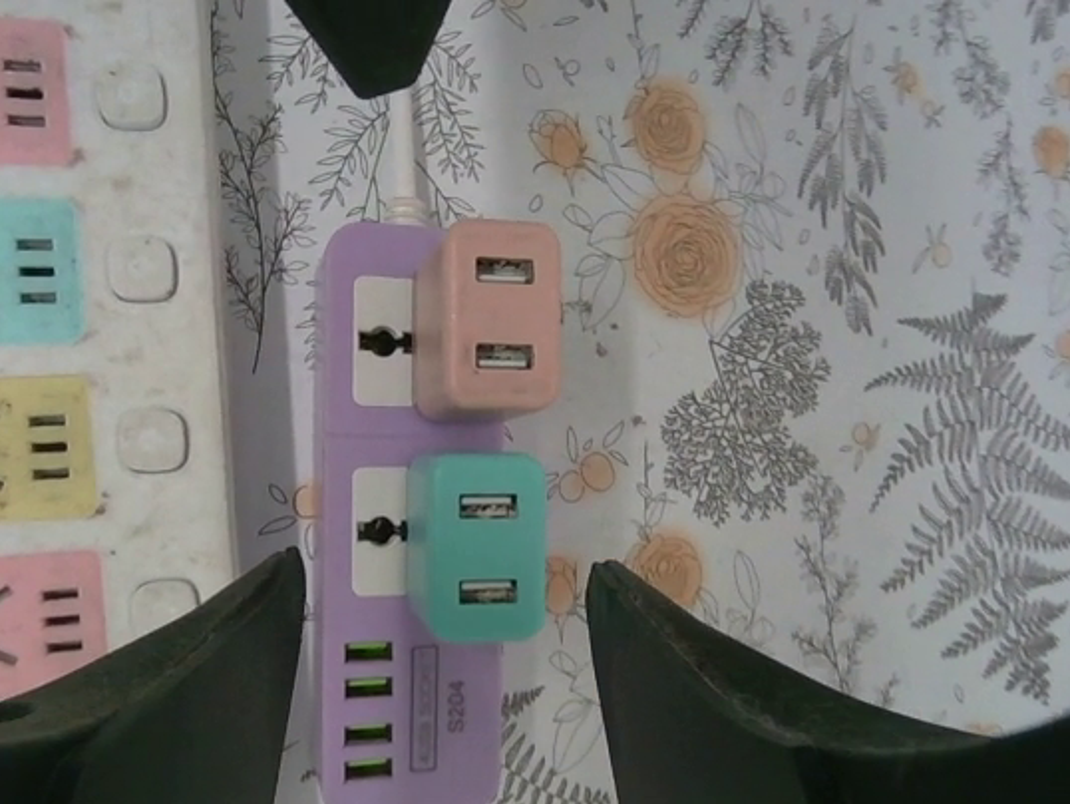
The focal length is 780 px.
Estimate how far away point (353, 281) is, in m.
0.202
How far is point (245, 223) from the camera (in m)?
0.225
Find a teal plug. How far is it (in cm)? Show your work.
Location: (476, 542)
Edges: (475, 454), (475, 641)
Size in pixels = 641 - 454 = 187 px
Real size ≈ 3.9 cm
Distance = focal length × real size / size in pixels = 780 × 3.9 / 187 = 16.3 cm
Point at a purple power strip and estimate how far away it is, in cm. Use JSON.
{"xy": [406, 767], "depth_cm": 20.8}
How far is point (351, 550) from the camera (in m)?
0.204
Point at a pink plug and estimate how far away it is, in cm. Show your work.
Location: (490, 319)
Edges: (487, 219), (487, 416)
Size in pixels = 416 - 219 = 197 px
Real size ≈ 4.1 cm
Distance = focal length × real size / size in pixels = 780 × 4.1 / 197 = 16.2 cm
